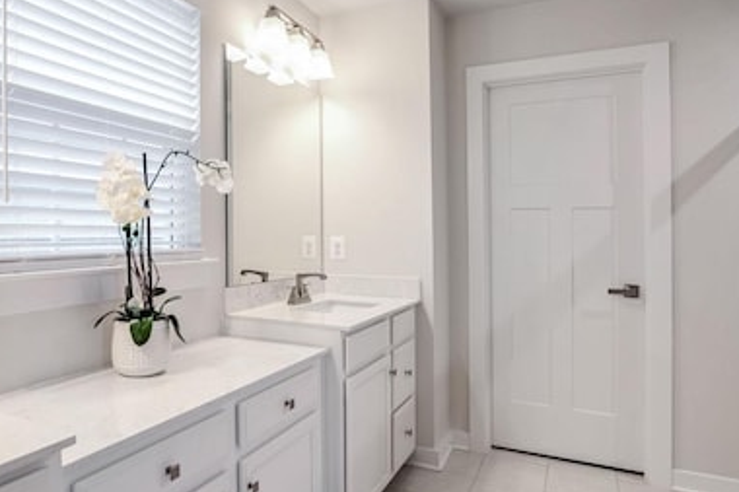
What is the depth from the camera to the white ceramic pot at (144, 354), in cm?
152.8
